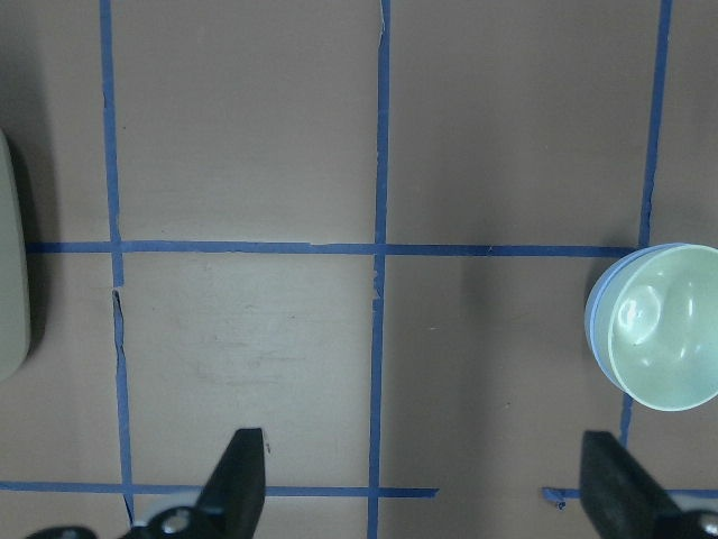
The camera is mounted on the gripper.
<question>In this picture, how far from the camera is the spot at (x=421, y=271)? Roughly is fine.</question>
<answer>48 centimeters.</answer>
<question>In this picture, how far from the camera is the spot at (x=56, y=273)? Roughly is fine.</question>
<answer>48 centimeters.</answer>
<question>In this picture, how far from the camera is the spot at (x=554, y=182)? Roughly is fine.</question>
<answer>47 centimeters.</answer>
<question>In this picture, how far from the camera is the spot at (x=563, y=143)? Roughly is fine.</question>
<answer>46 centimeters.</answer>
<question>In this picture, how far from the camera is the spot at (x=77, y=155)? Roughly is fine.</question>
<answer>47 centimeters.</answer>
<question>In this picture, how far from the camera is the spot at (x=638, y=429)? Roughly is fine.</question>
<answer>50 centimeters.</answer>
<question>From this vantage point, how far off is the spot at (x=39, y=87)? Roughly is fine.</question>
<answer>46 centimeters.</answer>
<question>What's the 3D distance the spot at (x=56, y=273) to the spot at (x=421, y=271)? Roughly is fine.</question>
<answer>34 centimeters.</answer>
